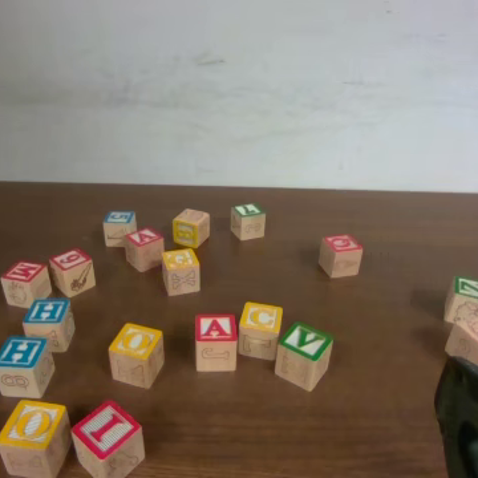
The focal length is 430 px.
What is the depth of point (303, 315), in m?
0.38
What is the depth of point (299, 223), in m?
0.53
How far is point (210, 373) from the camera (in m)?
0.32
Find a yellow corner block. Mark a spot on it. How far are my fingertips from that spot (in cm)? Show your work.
Where the fingertips would meet: pixel (194, 392), depth ≈ 9.5 cm
Yellow corner block: pixel (31, 425), depth ≈ 25.0 cm
Forward = object depth - fingertip depth = 25.0 - 9.5 = 15.5 cm
Right of the fingertips ≈ -9.7 cm
Down from the fingertips ≈ 7.5 cm
Total distance = √(forward² + right² + down²) = √(15.5² + (-9.7)² + 7.5²) = 19.8 cm
